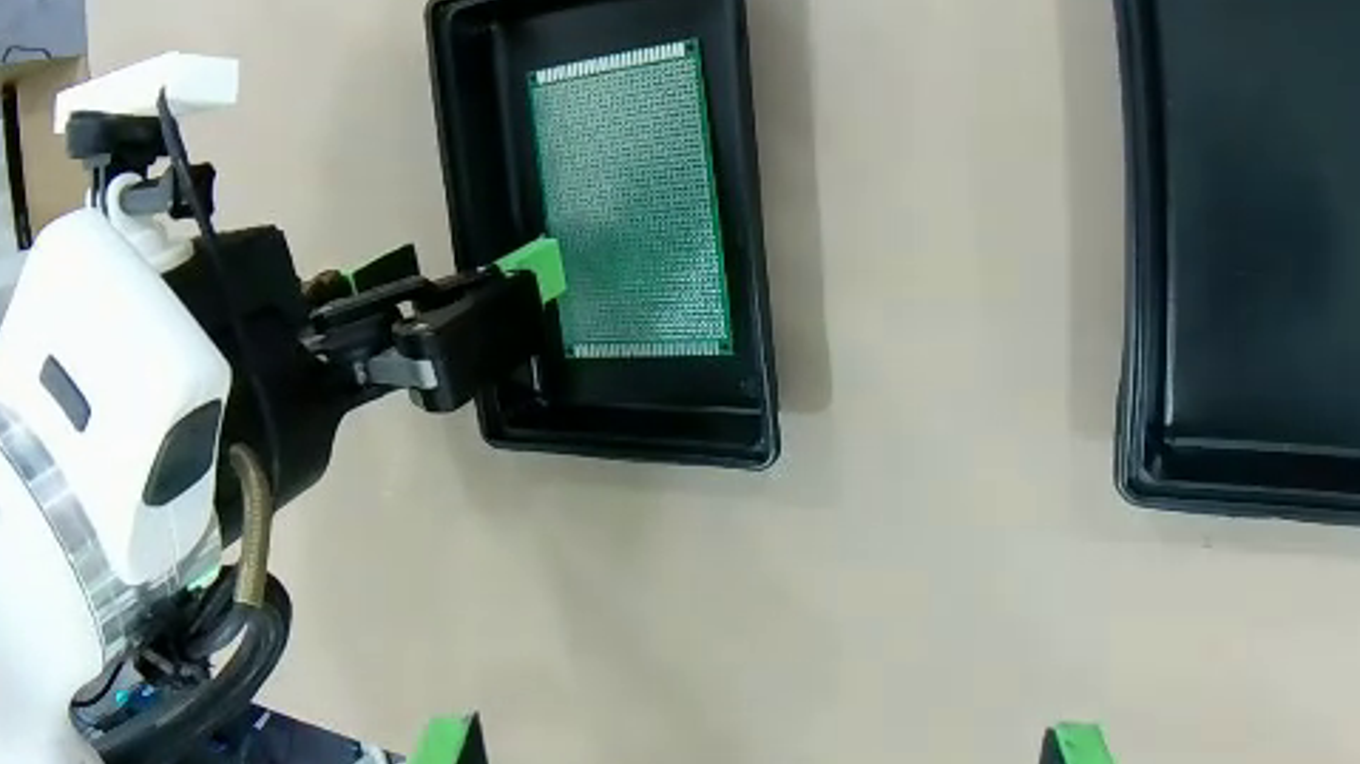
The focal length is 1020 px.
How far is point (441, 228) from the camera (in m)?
0.431
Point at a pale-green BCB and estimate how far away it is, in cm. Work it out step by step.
Pixel: (631, 203)
Endpoints: (611, 54), (648, 358)
Size in the image = sqrt((648 - 611)^2 + (358 - 54)^2) = 306 px
True size: about 12.2 cm
Distance = focal length * true size / size in the image = 1020 * 12.2 / 306 = 40.7 cm
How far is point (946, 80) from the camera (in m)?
0.319
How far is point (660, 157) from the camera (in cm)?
37.2
